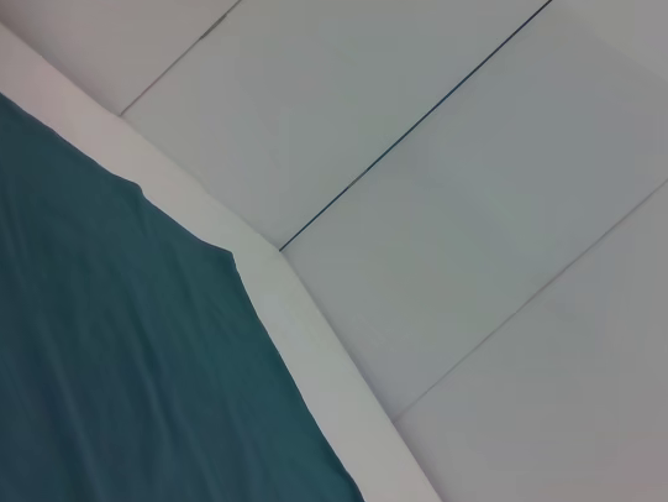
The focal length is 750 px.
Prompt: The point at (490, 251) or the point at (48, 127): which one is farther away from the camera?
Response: the point at (490, 251)

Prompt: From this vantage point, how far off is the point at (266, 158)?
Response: 1.13 m

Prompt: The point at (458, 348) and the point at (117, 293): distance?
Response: 0.58 m

